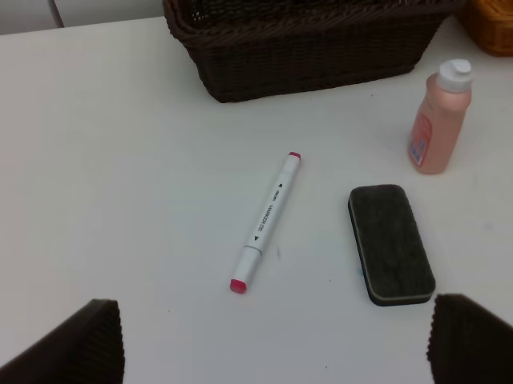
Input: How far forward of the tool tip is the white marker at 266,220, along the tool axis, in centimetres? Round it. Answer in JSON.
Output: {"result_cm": 30}
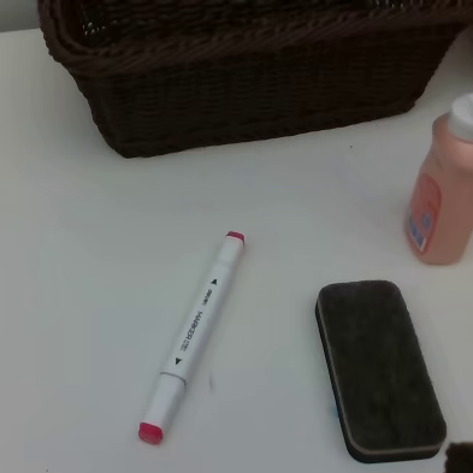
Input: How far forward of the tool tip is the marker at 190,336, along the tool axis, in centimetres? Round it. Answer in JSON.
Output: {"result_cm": 30}
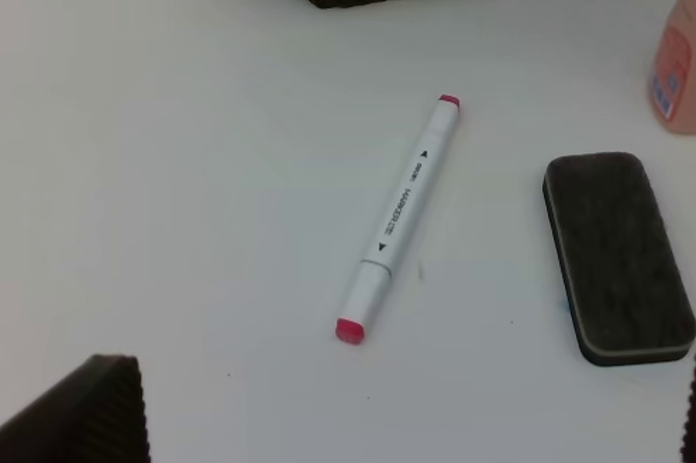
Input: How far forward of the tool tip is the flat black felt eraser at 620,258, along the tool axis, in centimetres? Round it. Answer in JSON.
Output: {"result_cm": 27}
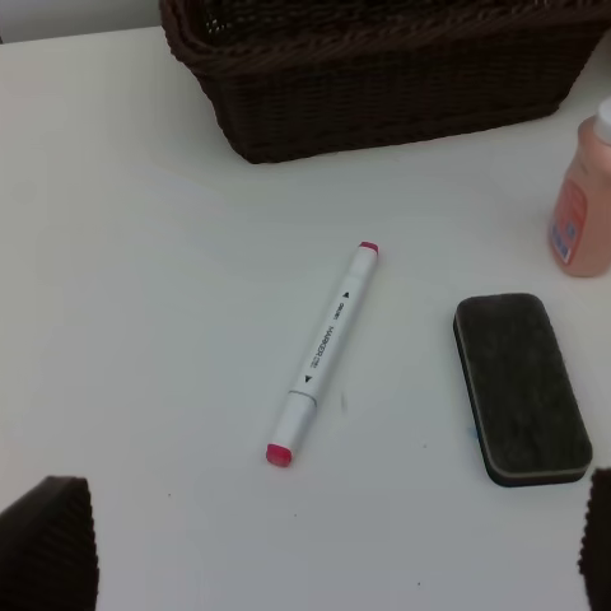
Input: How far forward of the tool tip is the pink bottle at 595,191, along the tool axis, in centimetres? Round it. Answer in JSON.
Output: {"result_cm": 32}
